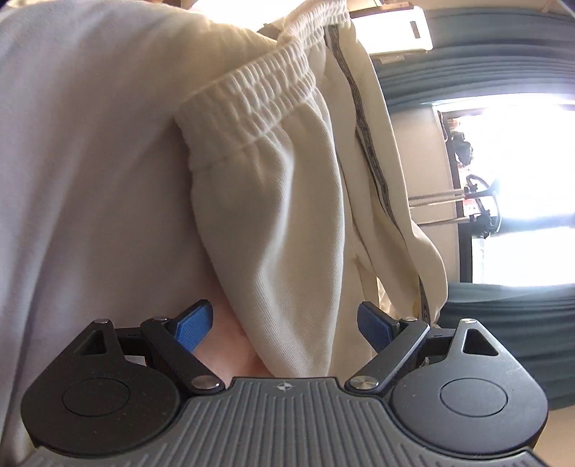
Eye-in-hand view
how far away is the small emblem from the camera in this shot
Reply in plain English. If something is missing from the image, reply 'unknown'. It's about 5.9 cm away.
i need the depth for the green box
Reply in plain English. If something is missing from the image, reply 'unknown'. unknown
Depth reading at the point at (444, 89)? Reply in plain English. About 121.5 cm.
